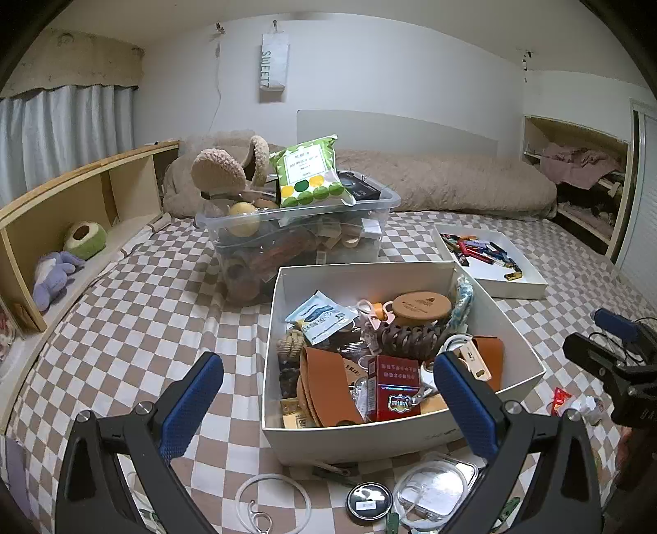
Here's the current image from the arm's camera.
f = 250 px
From the camera's point of view, is pixel <318, 232> or the red pack seen at <394, 386> farther away?
Pixel <318, 232>.
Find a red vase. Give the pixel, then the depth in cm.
Not in view.
is there a white cardboard box here
Yes.
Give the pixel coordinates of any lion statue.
Lion statue not visible.
